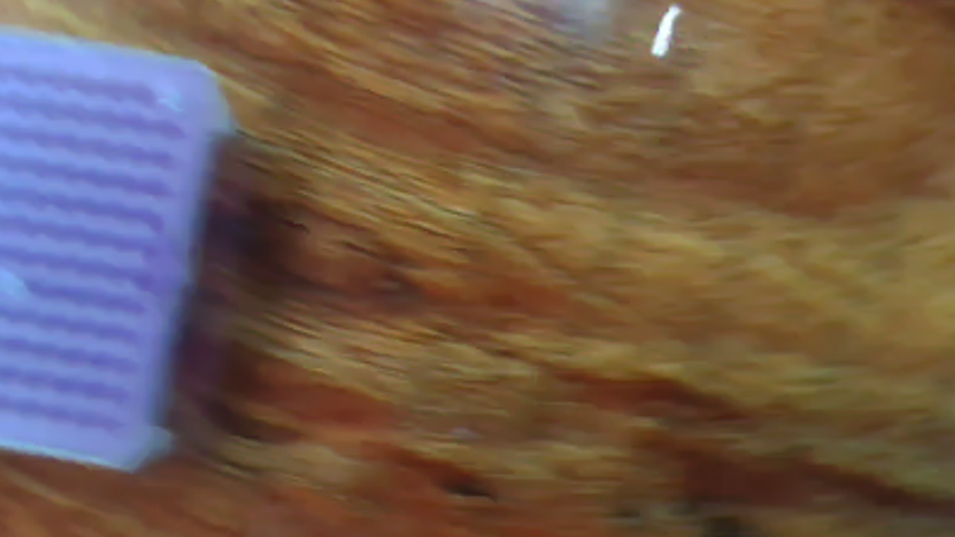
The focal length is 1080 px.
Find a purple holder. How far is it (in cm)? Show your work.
Location: (42, 266)
Edge pixels: (8, 447), (87, 43)
Apparent size = sqrt((87 - 8)^2 + (447 - 43)^2) = 412 px
True size: about 12.2 cm
Depth = focal length * true size / apparent size = 1080 * 12.2 / 412 = 32.0 cm
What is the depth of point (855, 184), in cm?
35.6
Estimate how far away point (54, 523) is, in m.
0.37
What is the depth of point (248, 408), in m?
0.36
